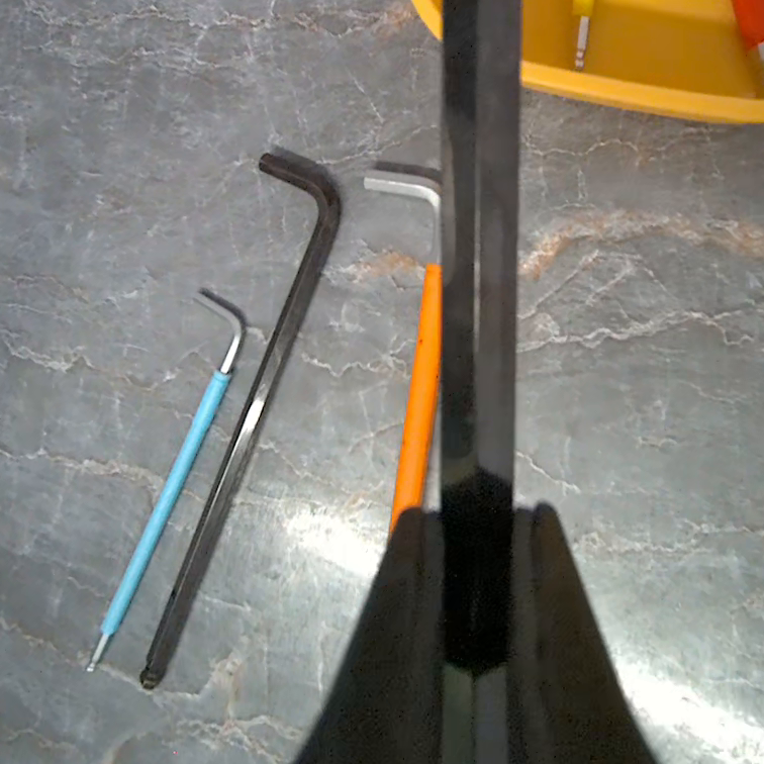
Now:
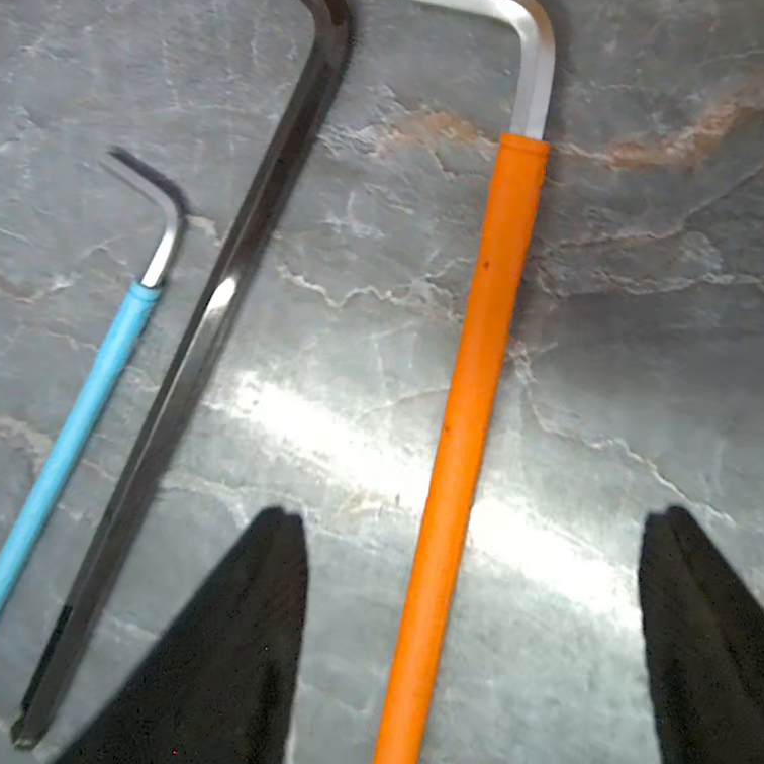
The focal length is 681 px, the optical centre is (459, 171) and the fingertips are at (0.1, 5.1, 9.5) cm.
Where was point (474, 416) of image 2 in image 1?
[421, 438]
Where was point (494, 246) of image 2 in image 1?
[427, 330]
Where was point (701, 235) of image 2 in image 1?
[546, 314]
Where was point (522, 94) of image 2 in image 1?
[440, 239]
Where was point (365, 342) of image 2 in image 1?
[355, 397]
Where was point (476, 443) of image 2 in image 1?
[423, 455]
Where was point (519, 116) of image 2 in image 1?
[439, 252]
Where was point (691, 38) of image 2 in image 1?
[532, 200]
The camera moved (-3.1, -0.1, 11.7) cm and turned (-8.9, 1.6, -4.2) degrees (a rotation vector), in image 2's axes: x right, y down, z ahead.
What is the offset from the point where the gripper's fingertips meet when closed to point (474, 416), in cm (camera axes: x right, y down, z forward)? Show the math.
Same point in image 1: (421, 438)
Lens distortion: small, but non-square pixels can throw off triangulation
Estimated depth ≈ 15.5 cm
Right of the camera ≈ 0.3 cm
Down from the camera ≈ 5.2 cm
From the fingertips = (right, down, depth) - fingertips = (0.3, 5.2, 15.5) - (0.1, 5.1, 9.5) = (0.2, 0.1, 6.0) cm
Between the fingers? no
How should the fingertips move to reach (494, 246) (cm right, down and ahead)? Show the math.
Same point in image 1: (427, 330)
Lens distortion: small
With the camera's turn undone = (427, 330) rotated by (8.9, -1.6, 4.2) degrees = (401, 218)
Shift in x = 401 - 494 = -93 px
Pixels from centre = 401 - 459 = -58 px
Depth = (focal length * move right - pixels from centre * move ahead) / shift = (681 * (-3.1) - (-58) * 11.7) / (-93) = (-2111.1 - (-678.6)) / (-93) = -1432.5 / (-93) = 15.4 cm
Right of the camera = (x - centre x) * depth / focal length = (494 - 459) * 15.4 / 681 = 0.8 cm
Down from the camera = (y - centre y) * depth / focal length = (246 - 171) * 15.4 / 681 = 1.7 cm
From the fingertips = (right, down, depth) - fingertips = (0.8, 1.7, 15.4) - (0.1, 5.1, 9.5) = (0.7, -3.4, 5.9) cm
Between the fingers? no
